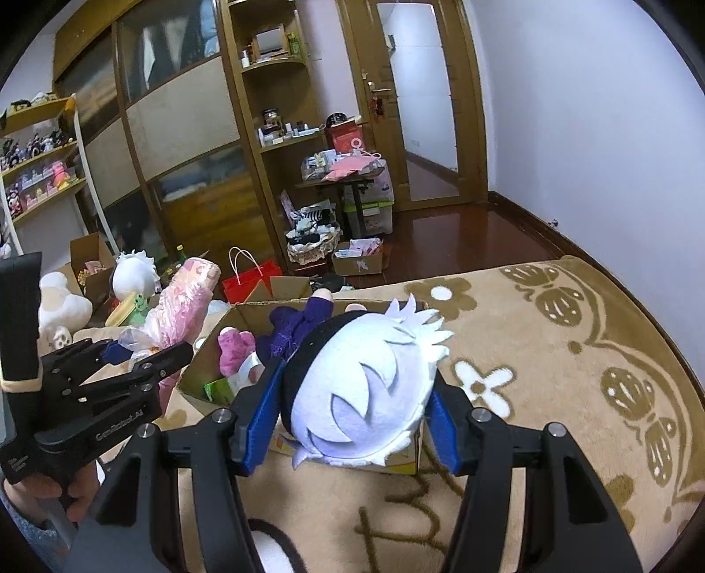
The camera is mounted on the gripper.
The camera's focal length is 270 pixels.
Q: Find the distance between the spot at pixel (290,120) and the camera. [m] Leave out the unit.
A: 1.239
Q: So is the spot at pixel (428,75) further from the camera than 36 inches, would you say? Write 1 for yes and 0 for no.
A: 1
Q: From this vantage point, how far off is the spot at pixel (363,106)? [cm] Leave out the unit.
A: 148.0
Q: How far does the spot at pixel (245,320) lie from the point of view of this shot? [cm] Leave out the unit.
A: 34.6
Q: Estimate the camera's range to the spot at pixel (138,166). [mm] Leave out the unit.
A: 1035
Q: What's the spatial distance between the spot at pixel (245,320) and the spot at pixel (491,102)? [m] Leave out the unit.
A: 2.129
